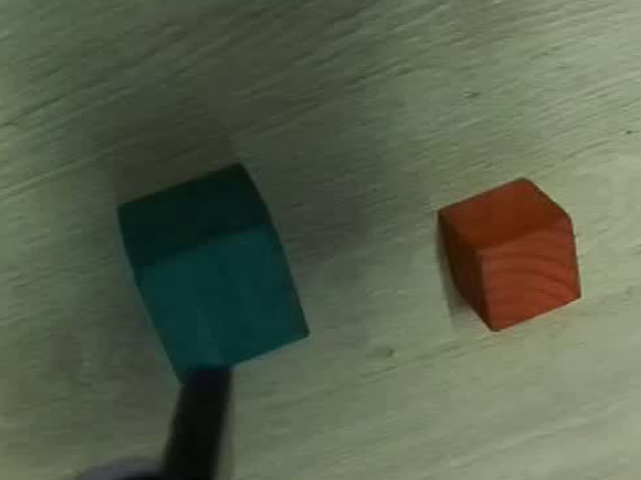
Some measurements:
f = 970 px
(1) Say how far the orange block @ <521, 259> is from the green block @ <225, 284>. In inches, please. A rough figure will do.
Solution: around 5 in
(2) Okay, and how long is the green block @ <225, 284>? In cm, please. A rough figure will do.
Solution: around 7 cm
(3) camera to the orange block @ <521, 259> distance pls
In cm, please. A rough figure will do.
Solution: around 36 cm
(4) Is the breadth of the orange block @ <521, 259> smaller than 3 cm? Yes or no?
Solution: no
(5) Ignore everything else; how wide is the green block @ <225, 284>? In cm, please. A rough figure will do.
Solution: around 5 cm
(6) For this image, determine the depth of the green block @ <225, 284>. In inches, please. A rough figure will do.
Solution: around 12 in
